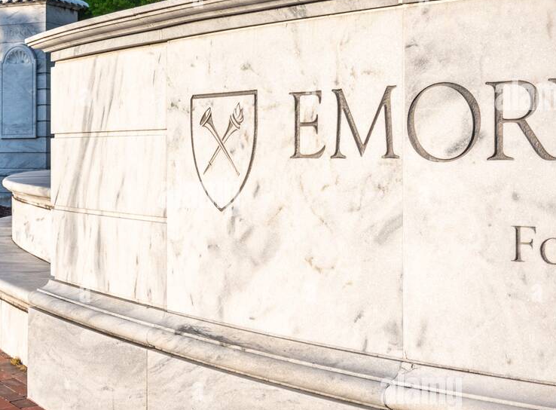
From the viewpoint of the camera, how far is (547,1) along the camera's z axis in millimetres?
2938

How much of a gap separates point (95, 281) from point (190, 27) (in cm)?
157

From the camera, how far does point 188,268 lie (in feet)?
13.3

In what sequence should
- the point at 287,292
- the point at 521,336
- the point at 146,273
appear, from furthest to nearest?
the point at 146,273 → the point at 287,292 → the point at 521,336

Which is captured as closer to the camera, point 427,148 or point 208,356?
point 427,148

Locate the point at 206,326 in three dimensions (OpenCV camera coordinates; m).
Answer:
(-0.34, 0.58, 3.95)

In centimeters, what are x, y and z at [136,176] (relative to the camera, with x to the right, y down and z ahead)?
(-74, -15, 439)

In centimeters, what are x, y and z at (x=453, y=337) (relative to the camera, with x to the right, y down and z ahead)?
(64, 48, 312)

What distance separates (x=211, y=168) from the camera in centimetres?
394

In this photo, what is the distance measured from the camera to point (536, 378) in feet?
9.69

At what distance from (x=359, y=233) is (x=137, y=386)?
61.5 inches

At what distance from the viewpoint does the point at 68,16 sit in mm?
14825

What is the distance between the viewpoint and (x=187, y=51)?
4.09 m

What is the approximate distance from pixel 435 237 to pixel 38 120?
40.9 feet

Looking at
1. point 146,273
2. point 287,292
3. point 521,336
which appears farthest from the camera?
point 146,273

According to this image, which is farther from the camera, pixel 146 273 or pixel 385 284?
pixel 146 273

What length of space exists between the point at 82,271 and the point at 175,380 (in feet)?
3.76

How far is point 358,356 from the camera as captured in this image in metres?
3.36

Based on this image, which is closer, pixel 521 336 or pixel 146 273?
pixel 521 336

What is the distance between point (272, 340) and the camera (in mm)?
3663

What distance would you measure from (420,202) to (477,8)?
28.2 inches

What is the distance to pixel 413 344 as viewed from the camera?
3.21 m

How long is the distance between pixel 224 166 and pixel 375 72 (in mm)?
885
